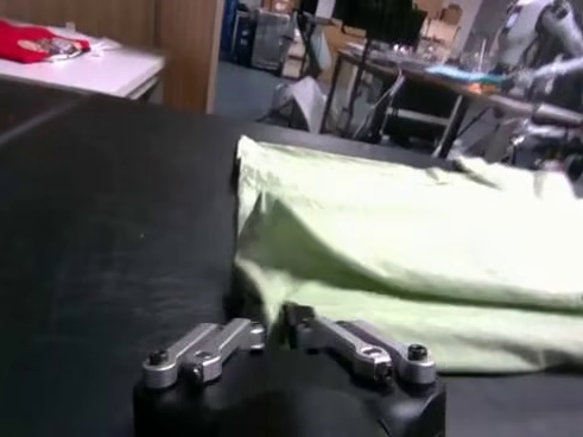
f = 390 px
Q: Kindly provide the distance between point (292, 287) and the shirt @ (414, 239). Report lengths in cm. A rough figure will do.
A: 14 cm
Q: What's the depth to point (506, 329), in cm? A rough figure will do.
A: 26 cm
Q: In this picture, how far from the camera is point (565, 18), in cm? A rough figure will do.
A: 234 cm
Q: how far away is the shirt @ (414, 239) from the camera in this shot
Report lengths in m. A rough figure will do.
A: 0.35 m
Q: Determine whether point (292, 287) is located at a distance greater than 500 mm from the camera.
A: No
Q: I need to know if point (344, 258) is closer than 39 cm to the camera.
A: Yes
